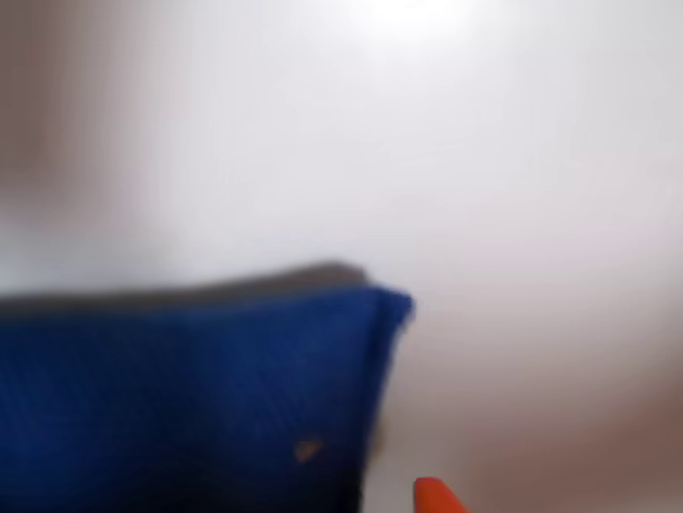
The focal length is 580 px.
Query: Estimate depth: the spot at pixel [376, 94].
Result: 6.7 centimeters
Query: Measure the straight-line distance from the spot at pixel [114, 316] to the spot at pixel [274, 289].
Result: 2.0 centimeters
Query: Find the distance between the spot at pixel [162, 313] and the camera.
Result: 7.6 centimeters
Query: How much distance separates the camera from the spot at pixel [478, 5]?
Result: 6.3 centimeters
